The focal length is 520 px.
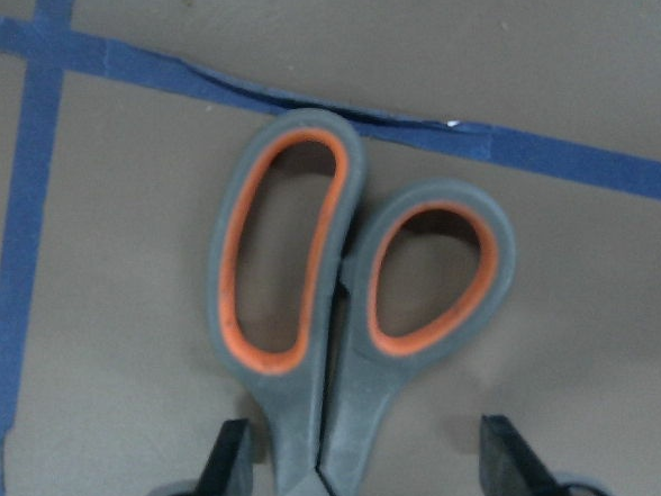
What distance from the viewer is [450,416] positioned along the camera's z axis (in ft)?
0.50

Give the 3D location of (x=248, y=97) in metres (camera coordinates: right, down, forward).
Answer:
(-0.021, -0.040, 0.137)

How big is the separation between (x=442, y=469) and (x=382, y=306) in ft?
0.17

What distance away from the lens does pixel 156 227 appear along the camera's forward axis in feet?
0.47

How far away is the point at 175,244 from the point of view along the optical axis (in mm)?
142

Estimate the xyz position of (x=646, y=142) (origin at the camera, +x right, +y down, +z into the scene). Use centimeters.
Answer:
(8.5, -2.8, 14.1)

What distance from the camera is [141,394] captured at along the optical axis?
148 mm

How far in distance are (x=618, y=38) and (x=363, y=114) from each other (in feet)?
0.23

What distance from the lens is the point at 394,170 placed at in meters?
0.14

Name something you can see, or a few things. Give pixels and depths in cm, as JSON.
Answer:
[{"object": "scissors", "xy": [298, 407], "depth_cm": 14.1}]

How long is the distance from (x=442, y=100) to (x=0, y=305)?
13.3 cm

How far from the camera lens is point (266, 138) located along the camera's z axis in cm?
13.4

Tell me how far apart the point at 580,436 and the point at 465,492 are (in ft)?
0.12

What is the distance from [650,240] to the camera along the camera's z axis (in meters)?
0.14

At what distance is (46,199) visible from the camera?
0.14m
